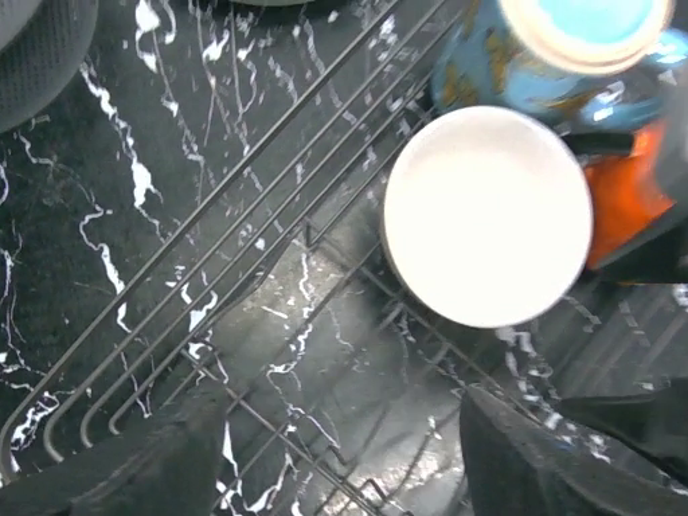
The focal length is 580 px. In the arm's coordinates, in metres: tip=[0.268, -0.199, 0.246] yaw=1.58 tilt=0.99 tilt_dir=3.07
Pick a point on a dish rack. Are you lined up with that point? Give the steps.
Dish rack: pixel (270, 312)
Going straight down, the gripper lands at: (298, 393)
Offset right in the picture ≈ -0.018 m
Offset up in the picture ≈ 0.051 m
Picture right, in the arm's axes = (cos(yaw), sin(yaw)) = (cos(1.58), sin(1.58)) = (-0.009, 1.000)
Picture up, in the arm's axes = (-sin(yaw), cos(yaw)) = (-1.000, -0.009)
Move = offset right · picture right + offset up · picture up = -0.018 · (-0.009, 1.000) + 0.051 · (-1.000, -0.009) = (-0.051, -0.018) m
New position = tip + move = (0.268, -0.199) + (-0.051, -0.018) = (0.217, -0.217) m
Distance to move = √((-0.051)² + (-0.018)²) = 0.054 m
Lined up (within 0.02 m)? 0.054 ≥ 0.02, so no
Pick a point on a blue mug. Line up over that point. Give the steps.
Blue mug: pixel (595, 90)
Going straight down, the gripper lands at: (298, 393)
Offset right in the picture ≈ 0.136 m
Offset up in the picture ≈ 0.148 m
Picture right, in the arm's axes = (cos(yaw), sin(yaw)) = (cos(1.58), sin(1.58)) = (-0.009, 1.000)
Picture up, in the arm's axes = (-sin(yaw), cos(yaw)) = (-1.000, -0.009)
Move = offset right · picture right + offset up · picture up = 0.136 · (-0.009, 1.000) + 0.148 · (-1.000, -0.009) = (-0.149, 0.135) m
New position = tip + move = (0.268, -0.199) + (-0.149, 0.135) = (0.119, -0.064) m
Distance to move = √((-0.149)² + 0.135²) = 0.201 m
Lined up to begin with (within 0.02 m)? 0.201 ≥ 0.02, so no
